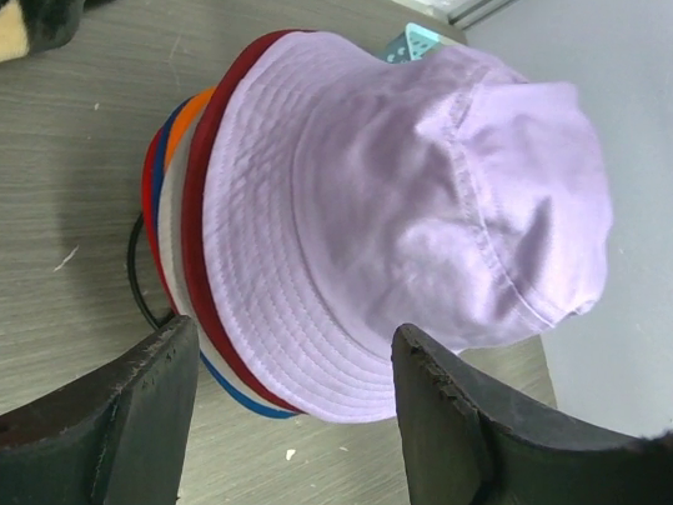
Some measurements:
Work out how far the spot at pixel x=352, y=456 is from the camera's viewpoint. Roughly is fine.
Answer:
About 20 in from the camera.
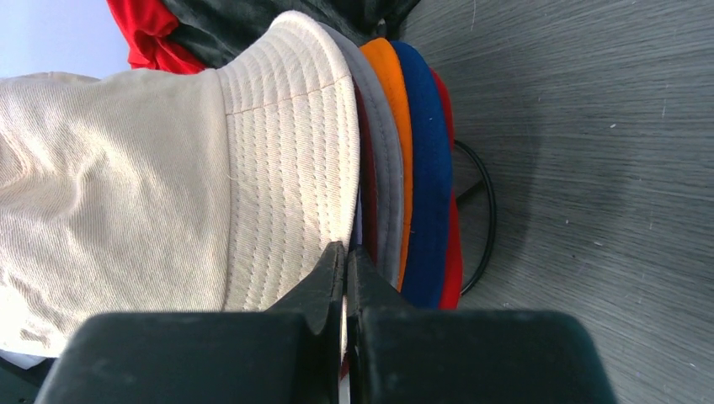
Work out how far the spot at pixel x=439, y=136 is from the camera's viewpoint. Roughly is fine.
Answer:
About 7 in from the camera.
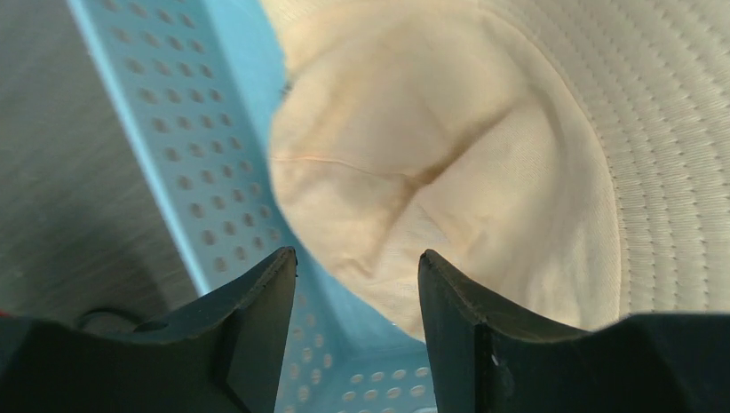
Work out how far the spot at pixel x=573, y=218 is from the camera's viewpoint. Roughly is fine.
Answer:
About 8 in from the camera.
